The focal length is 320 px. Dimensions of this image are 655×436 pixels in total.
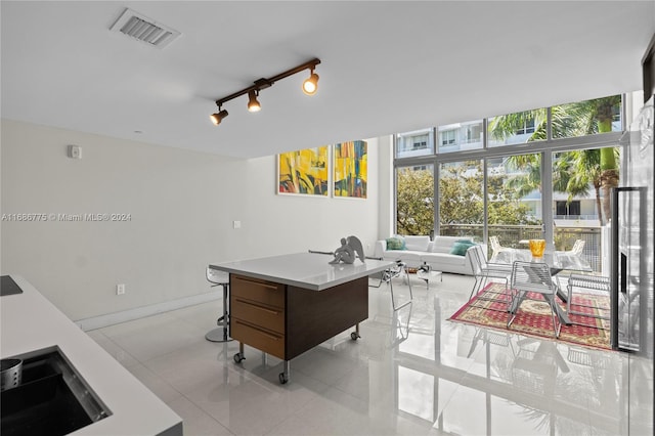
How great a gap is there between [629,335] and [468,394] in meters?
1.23

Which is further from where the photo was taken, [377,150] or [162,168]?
[377,150]

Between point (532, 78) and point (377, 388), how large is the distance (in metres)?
2.48

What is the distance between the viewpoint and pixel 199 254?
15.0 feet

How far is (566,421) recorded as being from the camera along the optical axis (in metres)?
2.01

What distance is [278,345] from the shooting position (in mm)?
2414

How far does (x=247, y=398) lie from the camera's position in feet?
7.47

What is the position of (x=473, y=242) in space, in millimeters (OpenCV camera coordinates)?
(3090, 510, 6789)

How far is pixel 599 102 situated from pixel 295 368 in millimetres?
6973

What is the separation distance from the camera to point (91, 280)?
11.7 feet

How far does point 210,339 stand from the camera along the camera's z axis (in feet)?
10.9

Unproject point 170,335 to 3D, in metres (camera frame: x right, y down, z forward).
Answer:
(-1.68, 1.26, 3.43)

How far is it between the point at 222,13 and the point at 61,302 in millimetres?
3483

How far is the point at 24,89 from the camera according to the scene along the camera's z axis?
2.38 meters

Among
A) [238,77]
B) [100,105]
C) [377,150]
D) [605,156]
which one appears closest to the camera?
[238,77]

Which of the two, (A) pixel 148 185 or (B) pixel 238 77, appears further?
(A) pixel 148 185

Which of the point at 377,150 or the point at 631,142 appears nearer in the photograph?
the point at 631,142

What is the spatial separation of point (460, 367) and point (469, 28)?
2.50 metres

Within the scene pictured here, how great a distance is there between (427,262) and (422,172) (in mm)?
2456

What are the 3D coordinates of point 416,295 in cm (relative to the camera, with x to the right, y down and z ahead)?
(140, 123, 508)

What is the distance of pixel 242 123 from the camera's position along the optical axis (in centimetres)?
329

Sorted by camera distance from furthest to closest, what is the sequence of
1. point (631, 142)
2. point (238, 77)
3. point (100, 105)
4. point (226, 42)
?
1. point (100, 105)
2. point (238, 77)
3. point (226, 42)
4. point (631, 142)

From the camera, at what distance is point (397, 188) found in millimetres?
8430
